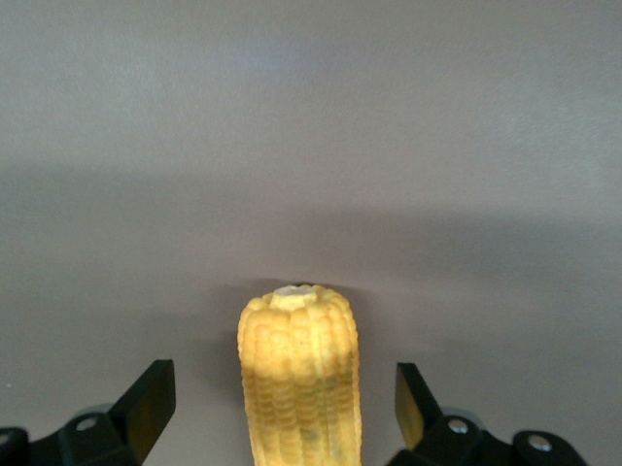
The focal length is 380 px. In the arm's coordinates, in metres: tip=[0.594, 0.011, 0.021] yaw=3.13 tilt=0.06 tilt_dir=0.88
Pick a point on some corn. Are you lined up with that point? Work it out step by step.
Corn: pixel (299, 359)
Spot straight below the gripper: (288, 371)
Gap right in the image: about 0.006 m
Gap up in the image: about 0.014 m
Image right, in the arm's axes = (cos(yaw), sin(yaw)) = (cos(3.13), sin(3.13)) = (-1.000, 0.012)
Image up, in the arm's axes = (-sin(yaw), cos(yaw)) = (-0.012, -1.000)
Move = gap right * image right + gap up * image up = 0.006 * (-1.000, 0.012) + 0.014 * (-0.012, -1.000) = (-0.006, -0.014) m
New position = tip + move = (0.594, 0.011) + (-0.006, -0.014) = (0.588, -0.003) m
Distance to move = sqrt((-0.006)^2 + (-0.014)^2) = 0.015 m
Lined up (within 0.02 m)? 0.015 < 0.02, so yes
